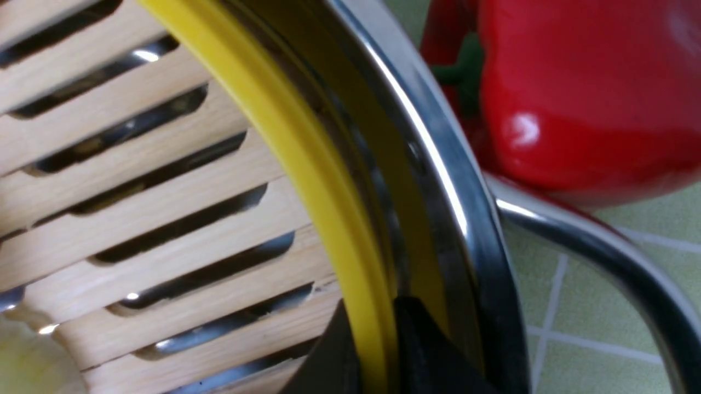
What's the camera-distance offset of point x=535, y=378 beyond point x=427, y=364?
0.075 m
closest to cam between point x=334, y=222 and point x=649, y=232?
point x=334, y=222
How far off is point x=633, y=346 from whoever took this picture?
0.156 m
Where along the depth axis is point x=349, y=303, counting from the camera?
0.086 m
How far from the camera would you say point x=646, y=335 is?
0.155 m
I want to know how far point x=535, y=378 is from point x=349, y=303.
0.101 m
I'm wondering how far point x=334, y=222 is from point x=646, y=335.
0.124 m
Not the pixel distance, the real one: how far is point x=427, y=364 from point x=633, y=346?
0.104 m
